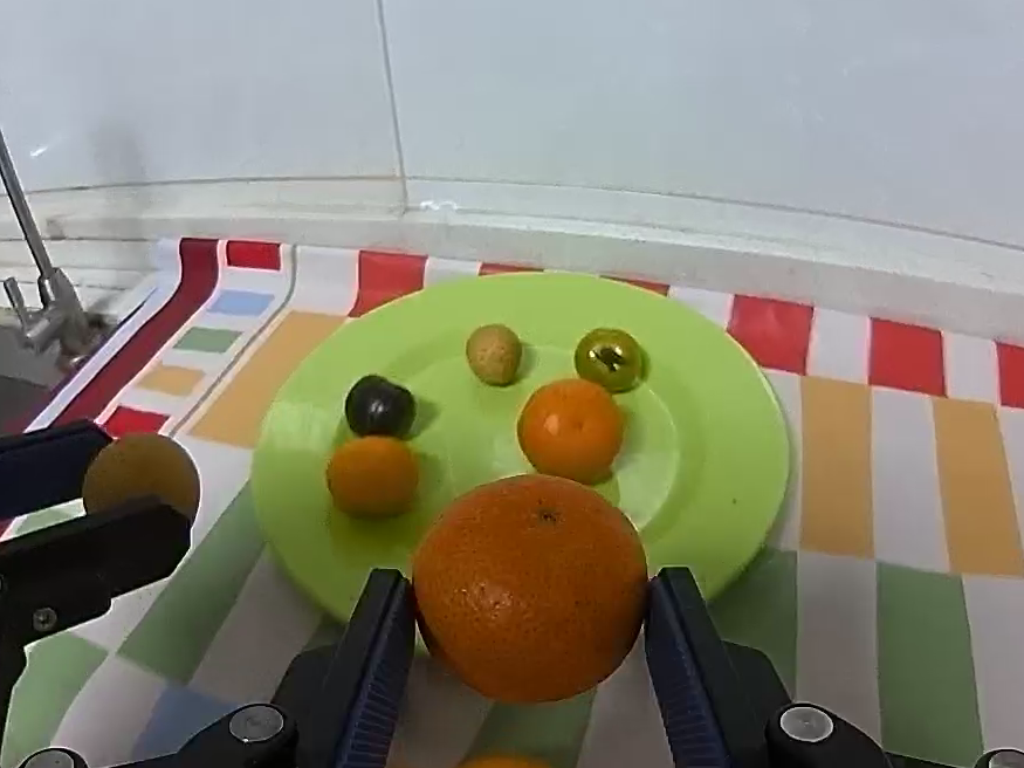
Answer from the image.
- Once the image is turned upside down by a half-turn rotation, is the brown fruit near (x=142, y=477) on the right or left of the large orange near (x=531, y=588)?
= right
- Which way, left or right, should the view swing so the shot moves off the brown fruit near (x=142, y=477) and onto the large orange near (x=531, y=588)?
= right
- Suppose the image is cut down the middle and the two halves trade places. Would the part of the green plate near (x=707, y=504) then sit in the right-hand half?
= no
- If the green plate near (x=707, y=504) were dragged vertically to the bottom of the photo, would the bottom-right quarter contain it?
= yes
